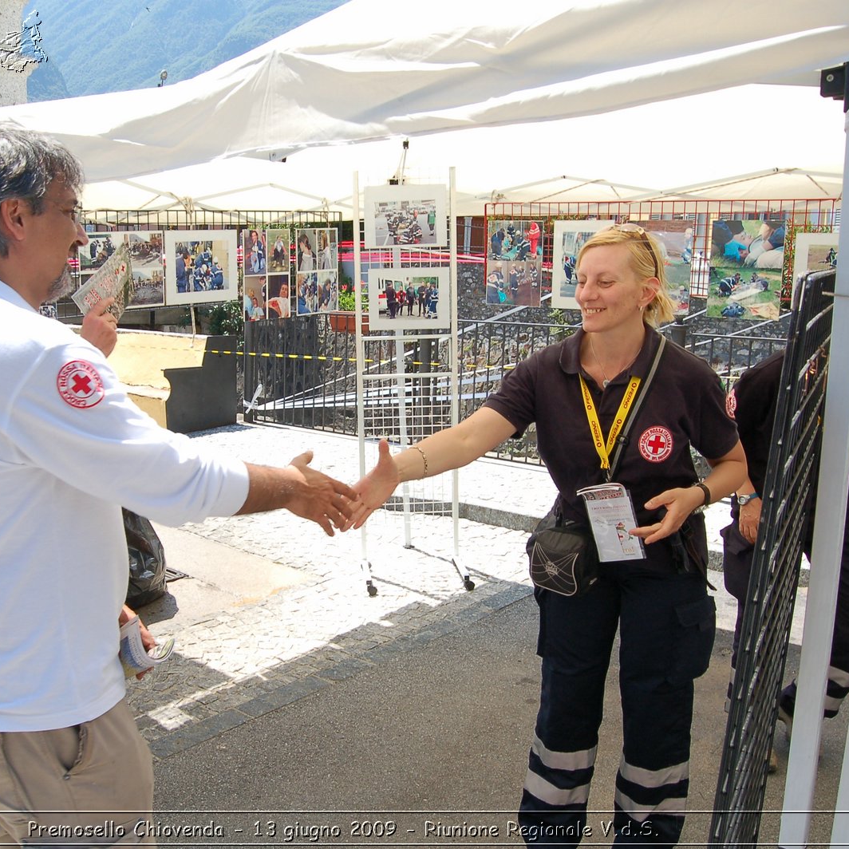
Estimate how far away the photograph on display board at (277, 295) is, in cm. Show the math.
Opposite edges: (278, 274), (279, 317)
Actual size ≈ 37.5 cm
Size in pixels = √((279 - 278)² + (317 - 274)²) = 43 px
Focal length ≈ 880 px
Distance = focal length × actual size / size in pixels = 880 × 37.5 / 43 = 767.4 cm
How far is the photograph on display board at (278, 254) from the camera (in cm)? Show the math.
Opposite edges: (277, 228), (277, 273)
Actual size ≈ 38.4 cm
Size in pixels = 273 - 228 = 45 px
Distance = focal length × actual size / size in pixels = 880 × 38.4 / 45 = 750.9 cm
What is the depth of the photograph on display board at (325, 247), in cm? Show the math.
Opposite edges: (326, 228), (327, 270)
Actual size ≈ 36.6 cm
Size in pixels = √((327 - 326)² + (270 - 228)²) = 42 px
Distance = focal length × actual size / size in pixels = 880 × 36.6 / 42 = 766.9 cm
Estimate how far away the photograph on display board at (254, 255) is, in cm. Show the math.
Opposite edges: (253, 229), (254, 275)
Actual size ≈ 39.2 cm
Size in pixels = √((254 - 253)² + (275 - 229)²) = 46 px
Distance = focal length × actual size / size in pixels = 880 × 39.2 / 46 = 749.9 cm
